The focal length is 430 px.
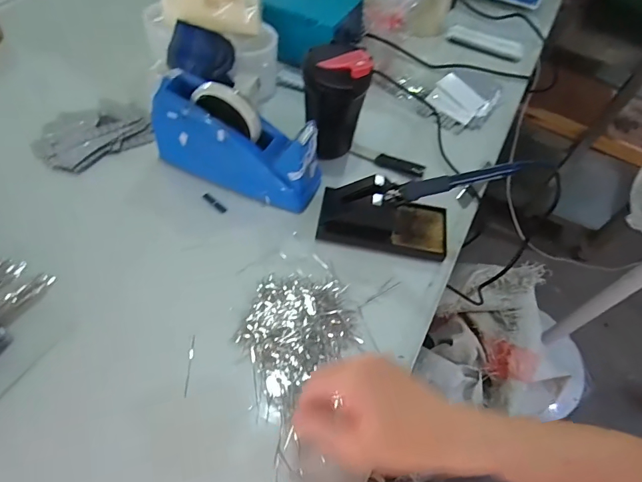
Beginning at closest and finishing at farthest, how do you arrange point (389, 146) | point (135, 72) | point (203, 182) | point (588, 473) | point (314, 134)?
point (588, 473) < point (314, 134) < point (203, 182) < point (135, 72) < point (389, 146)

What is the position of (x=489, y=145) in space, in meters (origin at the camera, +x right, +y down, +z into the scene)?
(0.261, -0.148, 0.659)

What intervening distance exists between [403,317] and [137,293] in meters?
0.296

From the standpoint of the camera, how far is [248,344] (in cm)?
44.4

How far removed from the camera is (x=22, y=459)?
0.400 m

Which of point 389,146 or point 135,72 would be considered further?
point 389,146

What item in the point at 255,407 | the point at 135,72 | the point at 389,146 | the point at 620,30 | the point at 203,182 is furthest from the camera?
the point at 620,30

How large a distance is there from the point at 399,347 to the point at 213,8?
1.666 feet

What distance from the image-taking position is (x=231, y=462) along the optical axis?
0.387 m

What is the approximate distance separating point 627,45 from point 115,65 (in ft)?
3.885

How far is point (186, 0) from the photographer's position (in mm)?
572

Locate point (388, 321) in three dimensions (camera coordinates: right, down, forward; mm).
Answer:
(76, 90, 476)

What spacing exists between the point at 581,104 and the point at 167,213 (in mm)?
1191

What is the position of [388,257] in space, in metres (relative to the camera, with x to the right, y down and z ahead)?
(0.082, 0.020, 0.514)

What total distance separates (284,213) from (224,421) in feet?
0.839

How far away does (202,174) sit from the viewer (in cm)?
55.4

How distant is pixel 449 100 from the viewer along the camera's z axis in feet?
2.245

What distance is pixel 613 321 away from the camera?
1.442 m

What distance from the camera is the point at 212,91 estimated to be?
494 millimetres

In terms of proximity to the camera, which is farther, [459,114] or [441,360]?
[441,360]

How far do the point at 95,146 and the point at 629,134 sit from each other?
4.584 ft

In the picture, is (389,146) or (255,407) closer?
(255,407)

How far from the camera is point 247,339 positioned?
446 millimetres
